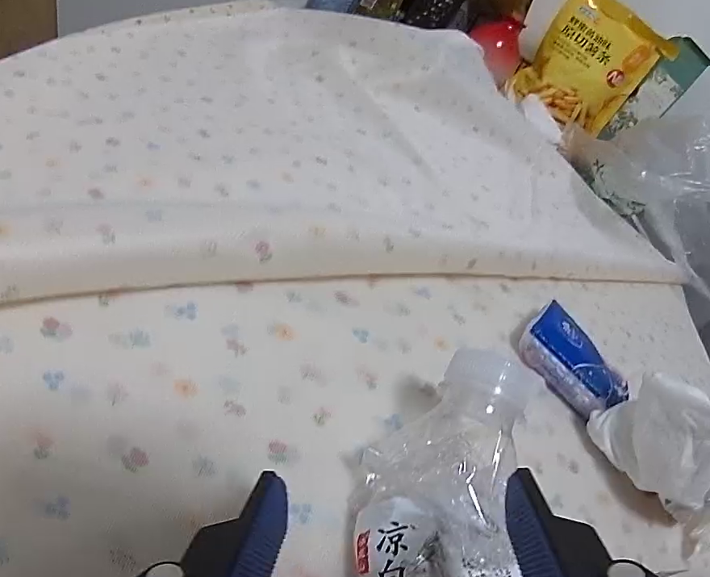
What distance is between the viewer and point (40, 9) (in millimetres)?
358

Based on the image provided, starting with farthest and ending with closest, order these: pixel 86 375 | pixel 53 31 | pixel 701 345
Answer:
pixel 701 345
pixel 53 31
pixel 86 375

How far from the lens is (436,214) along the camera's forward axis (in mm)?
323

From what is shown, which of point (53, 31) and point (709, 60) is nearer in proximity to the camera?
point (53, 31)

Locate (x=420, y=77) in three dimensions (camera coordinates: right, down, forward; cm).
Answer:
(6.4, -22.0, 47.9)

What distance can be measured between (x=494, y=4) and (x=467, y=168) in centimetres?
60.6

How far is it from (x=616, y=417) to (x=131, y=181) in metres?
0.265

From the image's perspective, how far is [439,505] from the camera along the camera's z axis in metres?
0.140

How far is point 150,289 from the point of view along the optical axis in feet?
0.583

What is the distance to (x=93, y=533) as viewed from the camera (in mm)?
109

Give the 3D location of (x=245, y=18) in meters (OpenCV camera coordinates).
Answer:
(-0.119, -0.290, 0.465)

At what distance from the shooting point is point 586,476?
0.719 feet

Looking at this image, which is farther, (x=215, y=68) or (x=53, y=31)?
(x=53, y=31)

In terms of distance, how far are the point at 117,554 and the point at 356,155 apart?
28.6 centimetres

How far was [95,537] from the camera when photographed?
10.9 cm

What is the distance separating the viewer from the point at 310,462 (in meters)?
0.159

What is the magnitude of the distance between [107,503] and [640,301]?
49.4cm
